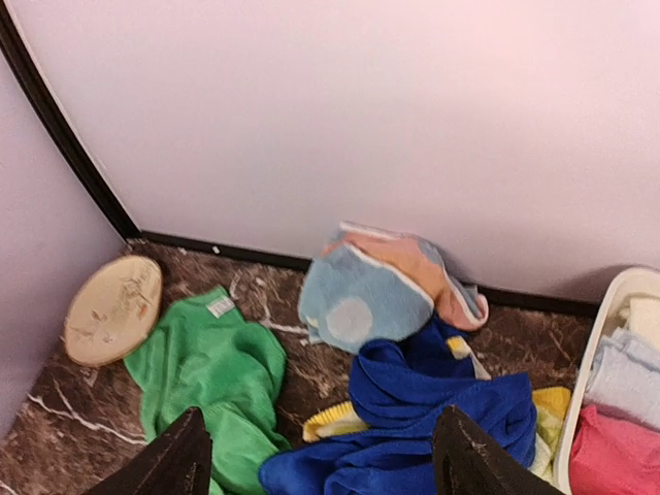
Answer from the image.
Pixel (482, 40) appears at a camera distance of 21.6 centimeters.
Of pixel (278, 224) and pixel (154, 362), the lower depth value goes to pixel (154, 362).
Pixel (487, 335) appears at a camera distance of 35.6 centimeters.
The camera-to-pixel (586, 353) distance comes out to 23.9 centimeters.
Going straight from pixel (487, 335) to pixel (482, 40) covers 29.6 centimeters.
